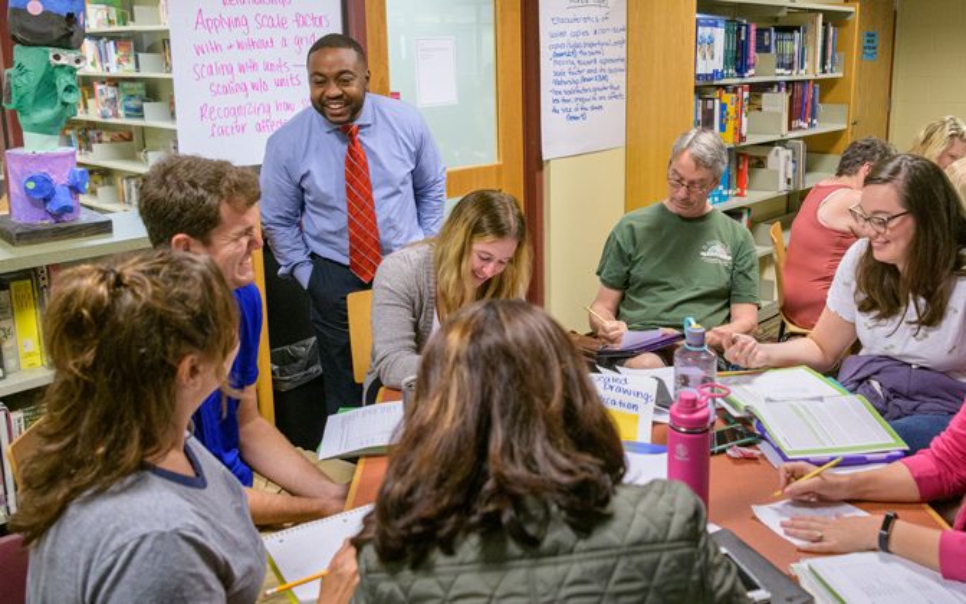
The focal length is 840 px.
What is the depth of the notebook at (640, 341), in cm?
228.3
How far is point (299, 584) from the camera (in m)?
1.257
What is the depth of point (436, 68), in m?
3.476
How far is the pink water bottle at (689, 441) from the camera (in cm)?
135.6
